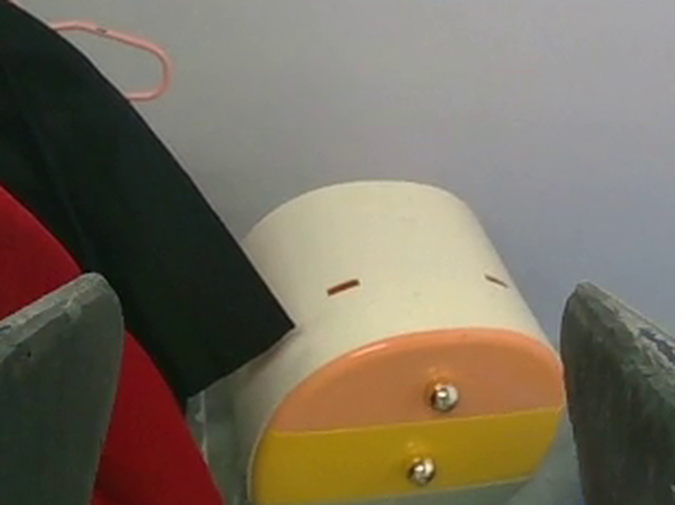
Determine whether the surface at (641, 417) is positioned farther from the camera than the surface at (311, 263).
No.
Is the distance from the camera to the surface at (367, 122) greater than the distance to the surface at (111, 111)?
Yes.
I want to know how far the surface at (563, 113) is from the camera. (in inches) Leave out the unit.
31.7
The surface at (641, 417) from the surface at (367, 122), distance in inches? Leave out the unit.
27.2
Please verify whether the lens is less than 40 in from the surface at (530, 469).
Yes.
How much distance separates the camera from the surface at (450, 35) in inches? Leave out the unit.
29.1
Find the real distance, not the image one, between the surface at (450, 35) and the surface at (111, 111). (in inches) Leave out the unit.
13.3
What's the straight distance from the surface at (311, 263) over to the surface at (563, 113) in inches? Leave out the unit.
11.3
